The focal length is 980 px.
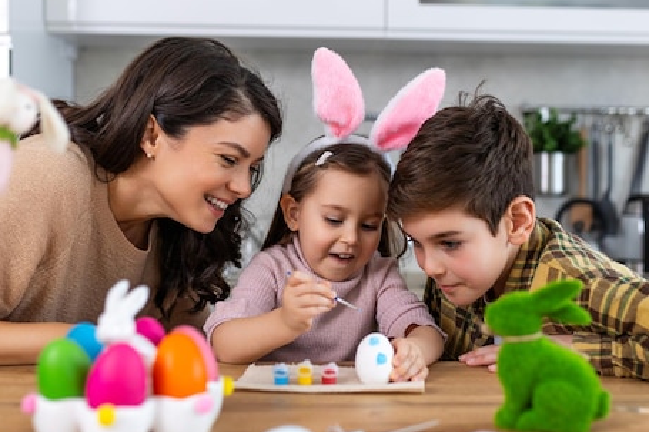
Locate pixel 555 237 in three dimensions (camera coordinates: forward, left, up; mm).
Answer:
(1472, -346, -32)

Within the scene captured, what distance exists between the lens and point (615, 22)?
261 cm

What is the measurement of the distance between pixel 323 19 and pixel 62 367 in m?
1.84

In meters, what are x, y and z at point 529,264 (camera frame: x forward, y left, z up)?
(1.48, -0.31, -0.07)

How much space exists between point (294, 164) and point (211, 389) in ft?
2.75

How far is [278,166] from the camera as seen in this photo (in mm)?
2976

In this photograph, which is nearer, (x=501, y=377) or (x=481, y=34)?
(x=501, y=377)

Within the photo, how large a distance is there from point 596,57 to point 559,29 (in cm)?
45

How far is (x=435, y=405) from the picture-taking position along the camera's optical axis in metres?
1.07

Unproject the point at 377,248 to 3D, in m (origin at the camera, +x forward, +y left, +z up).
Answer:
(1.73, -0.09, -0.06)

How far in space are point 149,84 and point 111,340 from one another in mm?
823

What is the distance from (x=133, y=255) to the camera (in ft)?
5.59

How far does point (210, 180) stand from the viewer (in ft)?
5.16

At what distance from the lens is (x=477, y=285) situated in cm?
144

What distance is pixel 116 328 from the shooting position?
85 centimetres

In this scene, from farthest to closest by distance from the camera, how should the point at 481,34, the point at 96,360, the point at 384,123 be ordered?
the point at 481,34 → the point at 384,123 → the point at 96,360

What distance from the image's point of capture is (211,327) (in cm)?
151

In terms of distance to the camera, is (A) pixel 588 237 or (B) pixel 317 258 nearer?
(B) pixel 317 258

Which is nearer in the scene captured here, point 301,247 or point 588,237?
point 301,247

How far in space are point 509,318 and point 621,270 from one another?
526 mm

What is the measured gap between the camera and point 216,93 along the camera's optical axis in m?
1.59

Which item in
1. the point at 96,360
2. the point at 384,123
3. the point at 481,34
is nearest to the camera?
the point at 96,360

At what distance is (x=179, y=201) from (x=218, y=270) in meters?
0.24
